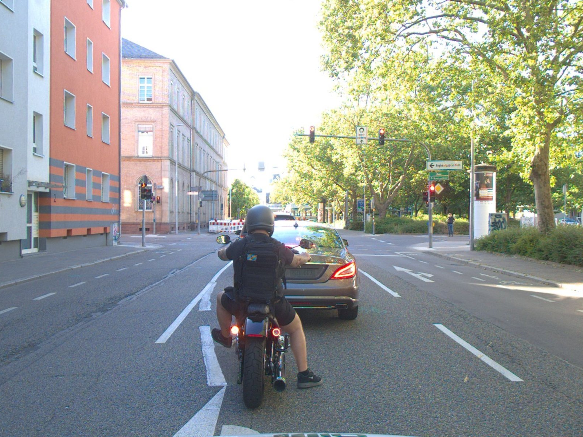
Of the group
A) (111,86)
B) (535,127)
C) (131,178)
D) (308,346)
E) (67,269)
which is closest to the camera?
(308,346)

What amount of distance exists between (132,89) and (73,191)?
1007 inches

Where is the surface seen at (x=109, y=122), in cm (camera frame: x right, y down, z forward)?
(-912, -456, 2941)

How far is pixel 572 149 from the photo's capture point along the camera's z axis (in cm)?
2649

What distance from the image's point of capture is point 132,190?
158 ft

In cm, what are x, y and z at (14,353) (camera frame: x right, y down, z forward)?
(-324, 150, 687)

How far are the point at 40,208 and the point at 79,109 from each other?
16.4 feet

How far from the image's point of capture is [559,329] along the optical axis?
8.38 m

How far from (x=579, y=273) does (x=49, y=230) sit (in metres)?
17.9

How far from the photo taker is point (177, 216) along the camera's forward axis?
48454mm

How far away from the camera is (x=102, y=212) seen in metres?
28.2

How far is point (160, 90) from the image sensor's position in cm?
4808

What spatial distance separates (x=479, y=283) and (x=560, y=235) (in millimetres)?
5843

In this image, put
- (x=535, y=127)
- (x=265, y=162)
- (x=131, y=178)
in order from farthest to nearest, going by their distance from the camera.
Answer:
(x=265, y=162), (x=131, y=178), (x=535, y=127)

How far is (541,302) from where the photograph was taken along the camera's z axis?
11287mm

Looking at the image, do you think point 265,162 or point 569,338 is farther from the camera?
point 265,162

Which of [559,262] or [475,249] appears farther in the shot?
[475,249]

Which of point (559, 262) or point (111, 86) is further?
point (111, 86)

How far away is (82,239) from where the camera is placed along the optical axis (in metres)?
25.8

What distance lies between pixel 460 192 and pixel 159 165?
32347 millimetres

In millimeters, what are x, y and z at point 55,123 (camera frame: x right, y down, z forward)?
(-8906, -3417, 22170)

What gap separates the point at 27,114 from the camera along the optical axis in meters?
19.6

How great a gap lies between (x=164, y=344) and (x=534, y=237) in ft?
55.9
